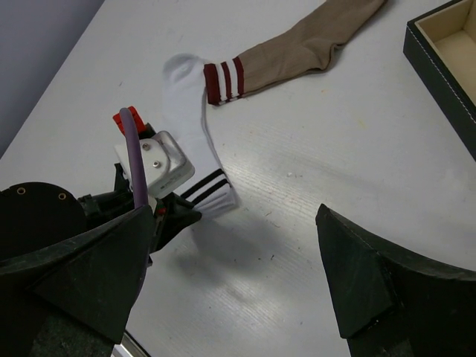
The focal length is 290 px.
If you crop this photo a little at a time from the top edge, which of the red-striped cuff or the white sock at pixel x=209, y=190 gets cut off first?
the red-striped cuff
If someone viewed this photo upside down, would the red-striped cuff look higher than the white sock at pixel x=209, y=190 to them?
no
